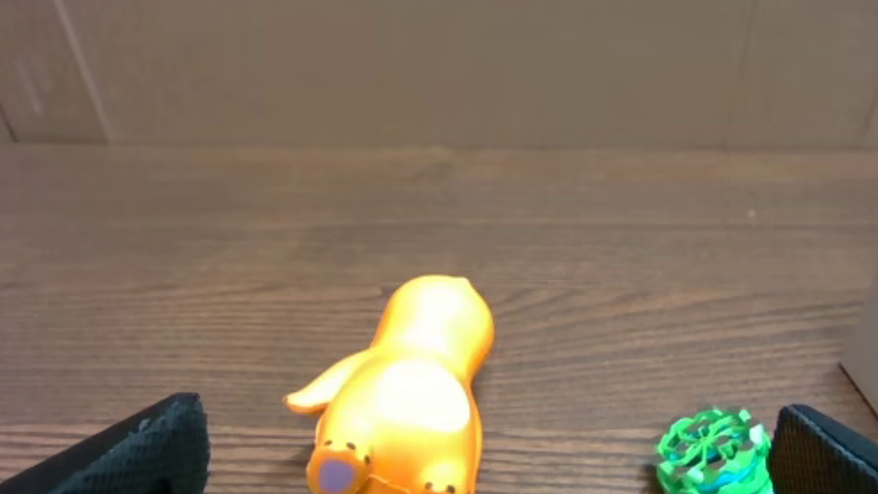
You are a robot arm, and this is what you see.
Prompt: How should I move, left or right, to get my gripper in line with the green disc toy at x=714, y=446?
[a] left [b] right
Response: [b] right

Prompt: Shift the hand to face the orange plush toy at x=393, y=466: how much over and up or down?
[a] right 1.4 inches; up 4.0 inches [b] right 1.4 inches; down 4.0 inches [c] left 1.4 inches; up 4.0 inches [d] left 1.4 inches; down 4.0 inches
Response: [d] left 1.4 inches; down 4.0 inches

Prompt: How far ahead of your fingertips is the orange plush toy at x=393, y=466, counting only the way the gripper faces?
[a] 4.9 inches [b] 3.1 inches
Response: [b] 3.1 inches

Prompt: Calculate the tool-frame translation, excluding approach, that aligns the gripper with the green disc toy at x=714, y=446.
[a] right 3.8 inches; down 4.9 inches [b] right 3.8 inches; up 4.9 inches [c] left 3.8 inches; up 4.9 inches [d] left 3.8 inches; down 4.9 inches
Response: [a] right 3.8 inches; down 4.9 inches

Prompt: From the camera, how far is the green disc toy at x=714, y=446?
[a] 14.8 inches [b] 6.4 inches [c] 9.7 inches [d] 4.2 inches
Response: [c] 9.7 inches

